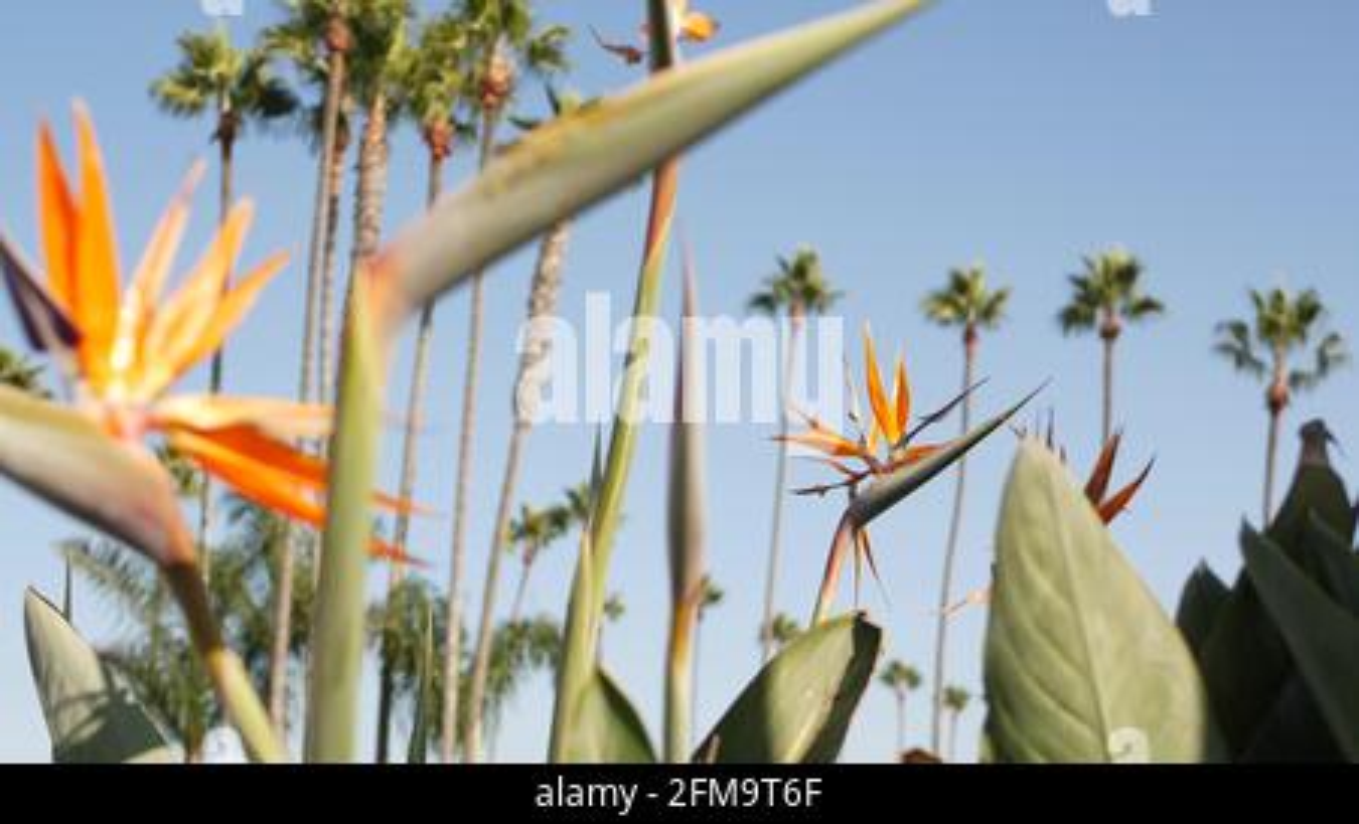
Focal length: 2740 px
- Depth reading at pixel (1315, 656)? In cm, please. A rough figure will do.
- Its depth is about 197cm.
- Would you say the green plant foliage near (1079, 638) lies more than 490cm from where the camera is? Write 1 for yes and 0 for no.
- 0
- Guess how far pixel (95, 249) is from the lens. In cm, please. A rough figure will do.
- It's roughly 194cm from the lens.
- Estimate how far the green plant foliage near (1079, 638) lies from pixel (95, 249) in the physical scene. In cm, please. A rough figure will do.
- It's about 75cm.
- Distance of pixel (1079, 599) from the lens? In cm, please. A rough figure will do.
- Roughly 197cm.
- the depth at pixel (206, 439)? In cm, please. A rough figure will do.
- Its depth is about 194cm.
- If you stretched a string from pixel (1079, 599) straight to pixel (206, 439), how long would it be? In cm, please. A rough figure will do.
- It comes to 63cm.
